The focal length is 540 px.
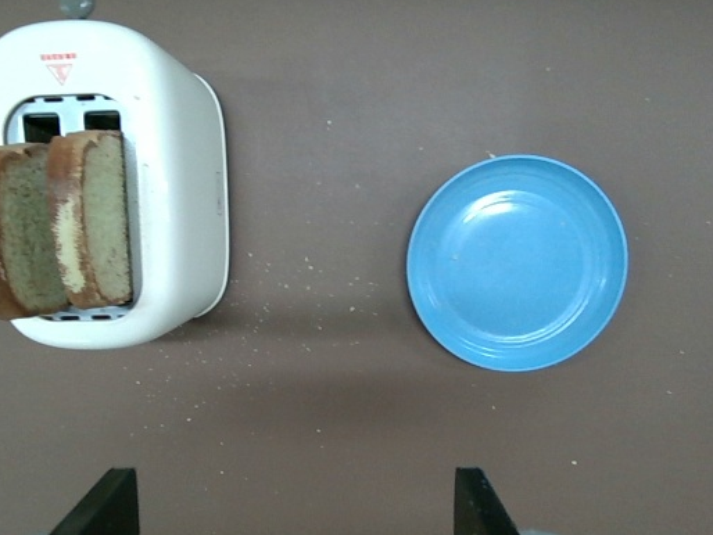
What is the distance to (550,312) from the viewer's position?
516 mm

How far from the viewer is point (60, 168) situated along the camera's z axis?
0.274 m

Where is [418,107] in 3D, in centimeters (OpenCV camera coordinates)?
(5.6, -14.8, 50.2)

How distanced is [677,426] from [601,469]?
0.279 ft

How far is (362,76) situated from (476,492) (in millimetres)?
433

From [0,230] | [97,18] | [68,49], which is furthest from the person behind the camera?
[97,18]

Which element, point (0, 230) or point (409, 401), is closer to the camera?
point (0, 230)

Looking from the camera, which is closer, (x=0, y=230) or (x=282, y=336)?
(x=0, y=230)

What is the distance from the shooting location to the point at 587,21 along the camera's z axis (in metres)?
0.496

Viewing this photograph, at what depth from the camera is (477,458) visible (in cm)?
53.9

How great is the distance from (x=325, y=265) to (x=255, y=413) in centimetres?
16.5

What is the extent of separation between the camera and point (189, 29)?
491mm

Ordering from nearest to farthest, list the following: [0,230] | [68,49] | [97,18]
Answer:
[0,230], [68,49], [97,18]

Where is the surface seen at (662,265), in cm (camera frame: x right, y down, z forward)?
(29.0, -0.2, 52.1)

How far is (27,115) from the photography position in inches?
13.74

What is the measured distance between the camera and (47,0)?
48.6cm

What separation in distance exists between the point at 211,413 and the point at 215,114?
0.289m

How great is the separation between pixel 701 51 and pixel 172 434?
618 mm

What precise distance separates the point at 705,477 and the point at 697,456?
0.024 m

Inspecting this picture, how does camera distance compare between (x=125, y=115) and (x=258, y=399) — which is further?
(x=258, y=399)

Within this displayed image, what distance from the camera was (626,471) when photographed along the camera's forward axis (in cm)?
54.2

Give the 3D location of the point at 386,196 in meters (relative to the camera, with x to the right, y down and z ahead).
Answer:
(0.027, -0.067, 0.510)

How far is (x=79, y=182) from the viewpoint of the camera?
0.275 meters
